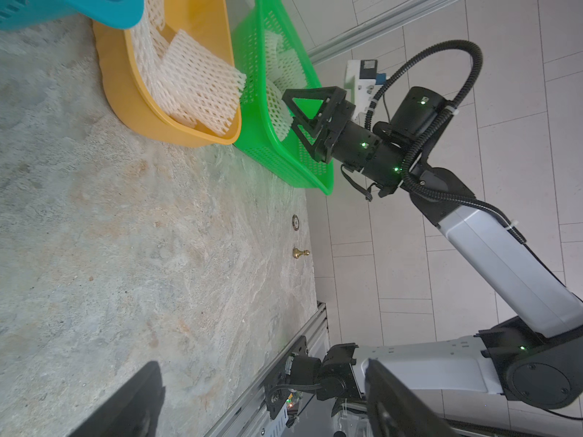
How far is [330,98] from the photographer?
37.8cm

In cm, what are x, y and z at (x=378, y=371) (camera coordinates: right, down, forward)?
(2.9, 5.0, 8.6)

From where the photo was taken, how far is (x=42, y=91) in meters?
0.18

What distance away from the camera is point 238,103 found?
0.33 metres

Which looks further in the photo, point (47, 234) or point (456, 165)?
point (456, 165)

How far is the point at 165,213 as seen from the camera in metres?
0.28

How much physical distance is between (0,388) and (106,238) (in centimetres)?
11.6

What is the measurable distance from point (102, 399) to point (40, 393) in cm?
4.9

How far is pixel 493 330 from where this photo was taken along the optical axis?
393 mm

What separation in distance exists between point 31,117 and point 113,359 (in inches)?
7.89

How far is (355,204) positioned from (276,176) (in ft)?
0.99

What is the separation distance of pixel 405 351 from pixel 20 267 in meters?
0.51

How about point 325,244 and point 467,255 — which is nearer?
point 467,255

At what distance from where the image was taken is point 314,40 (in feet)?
2.40

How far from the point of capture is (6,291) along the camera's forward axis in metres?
0.14

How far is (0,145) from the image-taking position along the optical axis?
152mm

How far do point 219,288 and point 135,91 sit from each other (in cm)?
24.8

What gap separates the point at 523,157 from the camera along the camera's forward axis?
0.61 metres

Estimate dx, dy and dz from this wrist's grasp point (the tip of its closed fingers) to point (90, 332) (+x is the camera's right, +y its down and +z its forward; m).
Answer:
(-0.162, 0.037, 0.096)

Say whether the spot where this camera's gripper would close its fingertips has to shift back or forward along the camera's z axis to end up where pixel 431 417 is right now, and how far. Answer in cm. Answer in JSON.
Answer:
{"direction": "back", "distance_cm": 2.6}

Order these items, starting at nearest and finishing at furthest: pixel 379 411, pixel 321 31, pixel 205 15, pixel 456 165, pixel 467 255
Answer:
pixel 379 411 < pixel 205 15 < pixel 467 255 < pixel 456 165 < pixel 321 31

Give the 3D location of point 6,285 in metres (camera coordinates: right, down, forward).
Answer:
(-0.197, 0.043, 0.145)

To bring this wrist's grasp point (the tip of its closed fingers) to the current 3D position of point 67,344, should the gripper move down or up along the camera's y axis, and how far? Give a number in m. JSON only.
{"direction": "down", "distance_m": 0.039}

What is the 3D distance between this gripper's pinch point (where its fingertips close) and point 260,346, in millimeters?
373

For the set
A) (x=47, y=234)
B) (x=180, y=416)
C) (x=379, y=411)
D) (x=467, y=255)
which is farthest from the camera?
(x=467, y=255)

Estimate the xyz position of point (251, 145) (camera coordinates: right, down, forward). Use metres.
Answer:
(-0.072, -0.115, 0.416)

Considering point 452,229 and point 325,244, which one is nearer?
point 452,229
